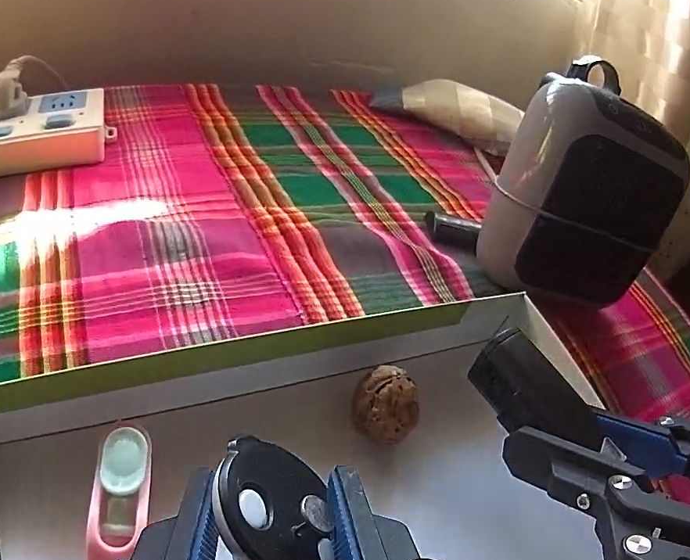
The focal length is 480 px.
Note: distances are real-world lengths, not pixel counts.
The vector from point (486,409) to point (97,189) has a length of 23.9 centimeters.
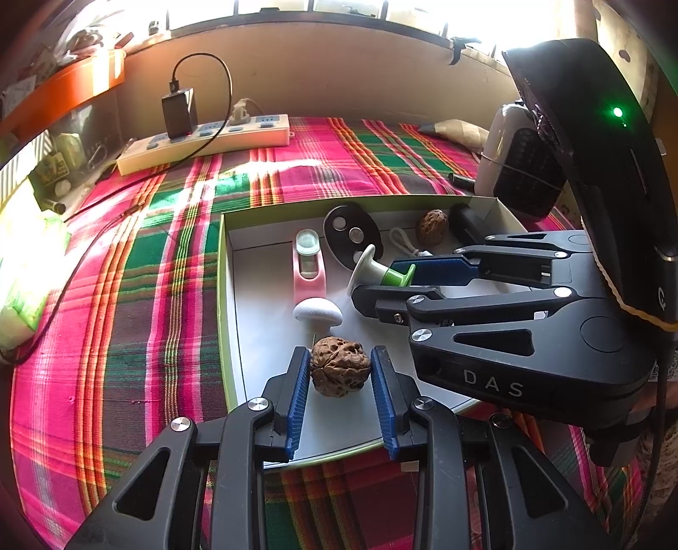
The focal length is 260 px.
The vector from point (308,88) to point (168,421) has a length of 53.1 centimeters.
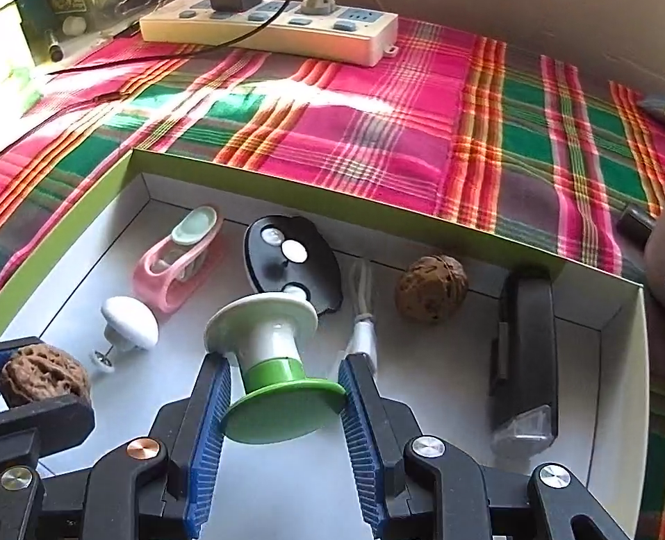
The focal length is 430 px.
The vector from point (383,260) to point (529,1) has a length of 39.1 centimeters.
